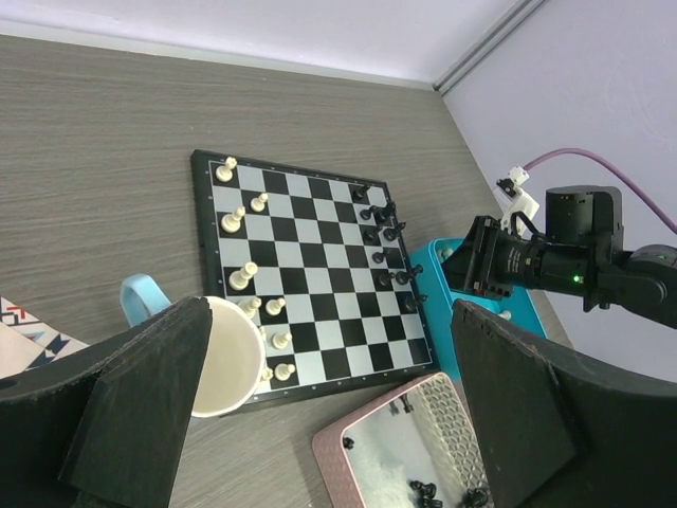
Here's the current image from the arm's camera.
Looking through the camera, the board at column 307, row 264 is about 47.6 cm away.
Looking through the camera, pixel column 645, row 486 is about 6.1 cm away.
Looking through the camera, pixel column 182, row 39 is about 54.3 cm away.
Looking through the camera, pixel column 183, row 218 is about 43.2 cm away.
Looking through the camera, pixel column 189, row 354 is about 12.8 cm away.
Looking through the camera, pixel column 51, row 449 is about 6.5 cm away.
